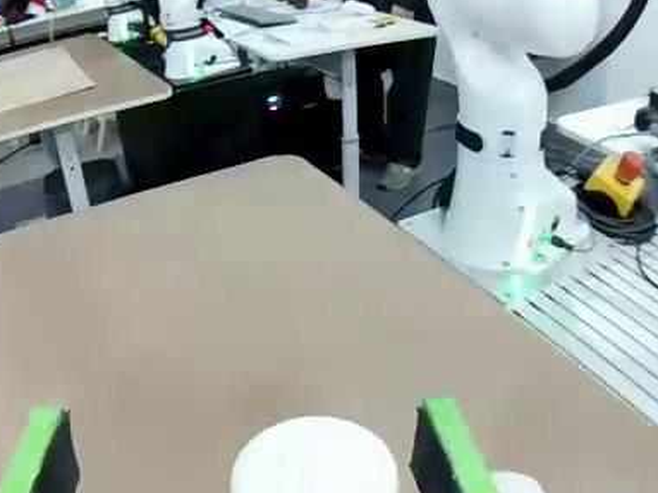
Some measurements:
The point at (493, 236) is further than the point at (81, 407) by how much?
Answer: roughly 331 mm
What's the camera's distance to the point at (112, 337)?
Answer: roughly 512 mm
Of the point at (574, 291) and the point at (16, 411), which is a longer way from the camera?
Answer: the point at (574, 291)
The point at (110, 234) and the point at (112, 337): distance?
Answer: roughly 187 mm
